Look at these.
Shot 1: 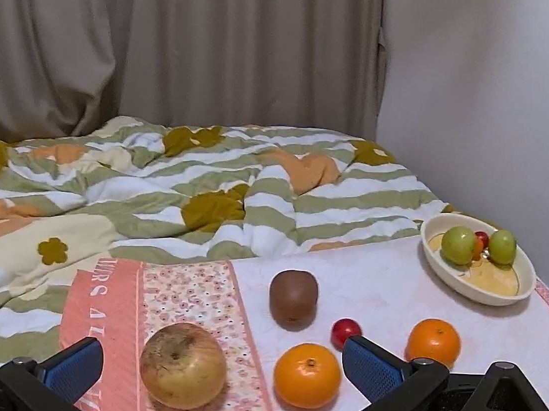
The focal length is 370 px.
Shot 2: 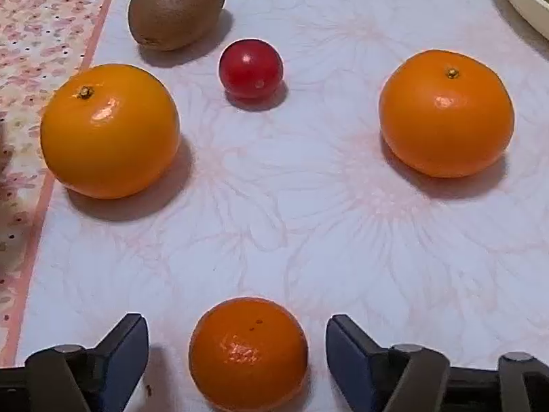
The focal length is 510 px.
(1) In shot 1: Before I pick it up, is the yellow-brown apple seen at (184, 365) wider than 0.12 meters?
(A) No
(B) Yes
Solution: (A) No
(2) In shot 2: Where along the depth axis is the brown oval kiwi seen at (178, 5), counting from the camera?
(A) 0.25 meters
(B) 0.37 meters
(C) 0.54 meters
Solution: (A) 0.25 meters
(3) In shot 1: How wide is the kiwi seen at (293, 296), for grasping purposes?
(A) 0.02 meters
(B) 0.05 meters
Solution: (B) 0.05 meters
